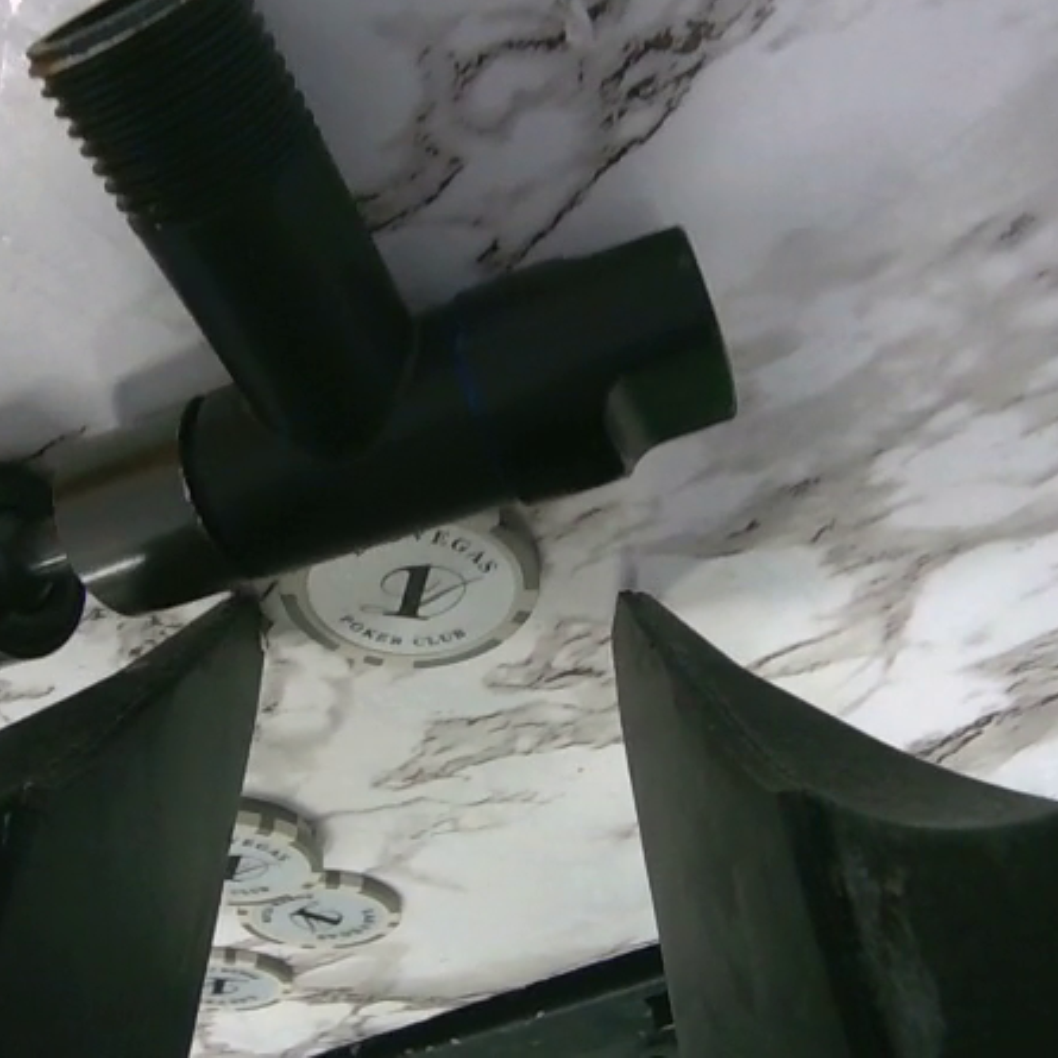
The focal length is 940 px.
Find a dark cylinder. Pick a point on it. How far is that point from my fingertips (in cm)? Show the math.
Where the fingertips would meet: pixel (436, 616), depth ≈ 14.9 cm
Dark cylinder: pixel (169, 82), depth ≈ 7.4 cm
Forward = object depth - fingertip depth = 7.4 - 14.9 = -7.5 cm
Right of the fingertips ≈ -1.8 cm
Down from the fingertips ≈ -5.3 cm
Distance = √(forward² + right² + down²) = √((-7.5)² + (-1.8)² + (-5.3)²) = 9.4 cm
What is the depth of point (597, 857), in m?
0.217
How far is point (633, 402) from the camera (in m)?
0.095
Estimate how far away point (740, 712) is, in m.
0.093
